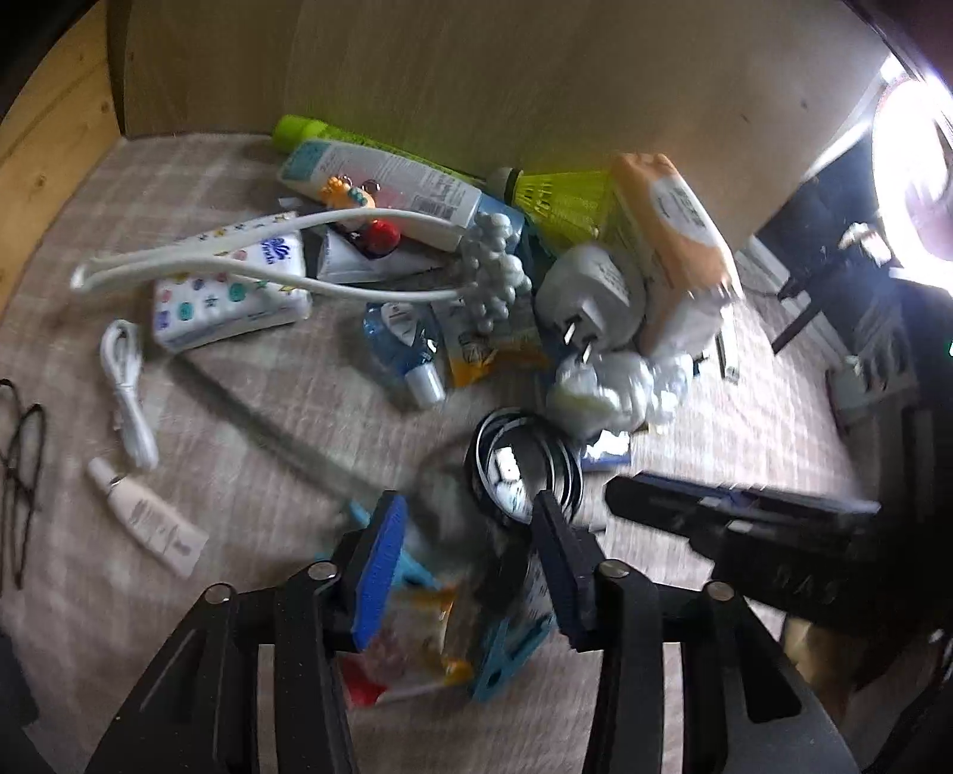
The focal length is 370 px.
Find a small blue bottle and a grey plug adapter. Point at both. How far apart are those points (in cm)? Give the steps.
Small blue bottle: pixel (402, 331), depth ~ 16.1 cm
Grey plug adapter: pixel (584, 296), depth ~ 16.6 cm
Gap across the image ~ 8.7 cm
Depth gap = 16.6 - 16.1 = 0.5 cm
Distance = sqrt(gap across the image**2 + depth gap**2) = sqrt(8.7**2 + 0.5**2) = 8.7 cm
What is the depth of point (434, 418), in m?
0.172
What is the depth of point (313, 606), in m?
0.063
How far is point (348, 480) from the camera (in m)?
0.151
